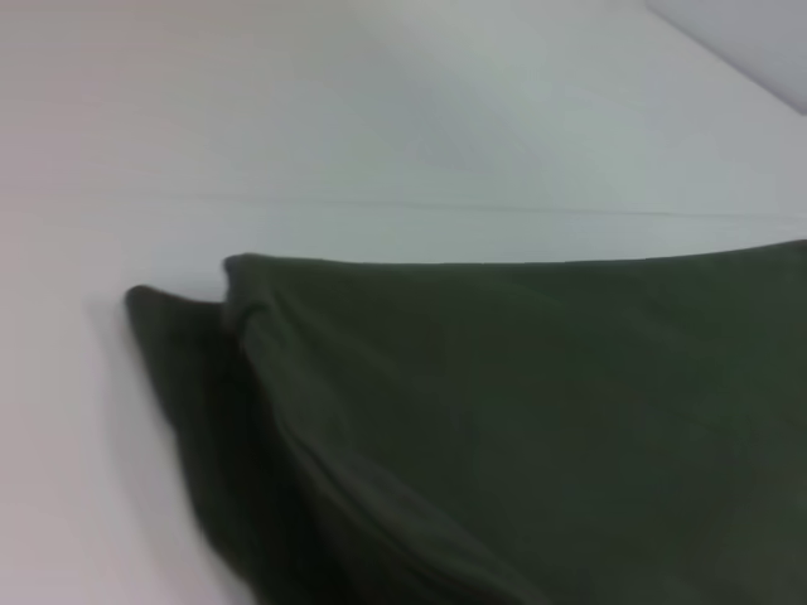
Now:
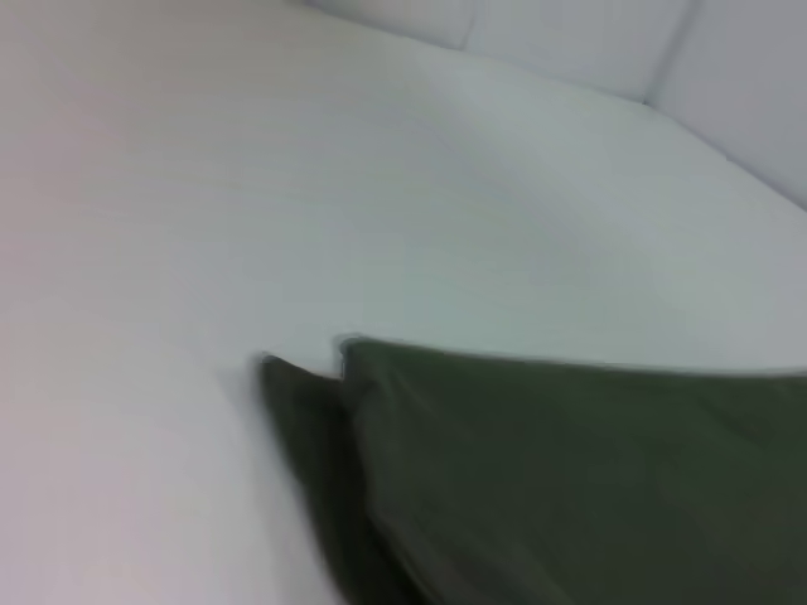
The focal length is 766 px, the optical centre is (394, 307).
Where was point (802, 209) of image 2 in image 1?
[791, 108]
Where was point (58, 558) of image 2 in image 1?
out of view
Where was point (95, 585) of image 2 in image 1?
out of view
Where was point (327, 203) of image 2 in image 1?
[203, 189]
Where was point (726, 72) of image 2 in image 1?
out of view
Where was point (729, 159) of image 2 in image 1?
[707, 50]
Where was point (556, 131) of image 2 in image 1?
[511, 35]
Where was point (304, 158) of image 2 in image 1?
[175, 117]
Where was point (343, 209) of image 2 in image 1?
[227, 196]
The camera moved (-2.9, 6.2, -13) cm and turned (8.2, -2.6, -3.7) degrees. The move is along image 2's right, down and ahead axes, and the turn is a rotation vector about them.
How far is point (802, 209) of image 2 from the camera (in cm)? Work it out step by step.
In image 1: (791, 108)
Lens distortion: small
Without the rotation = (791, 108) rotated by (-8.2, 2.6, 3.7) degrees = (834, 245)
Disparity in y = 245 − 209 = 36 px
Pixels from centre = 245 − 307 = -62 px
Depth = (focal length × move down − pixels from centre × move ahead) / disparity = (766 × 6.2 − (-62) × (-13)) / 36 = (4749.2 − 806) / 36 = 3943.2 / 36 = 109.5 cm
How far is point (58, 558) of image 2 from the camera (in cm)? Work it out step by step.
In image 1: out of view, so can't triangulate
Depth ≈ 23.3 cm
